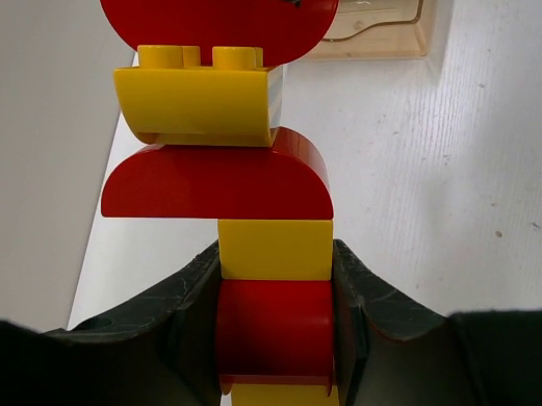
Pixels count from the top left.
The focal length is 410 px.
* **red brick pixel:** (275, 327)
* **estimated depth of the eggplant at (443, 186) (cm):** Not found
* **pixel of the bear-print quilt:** Not found
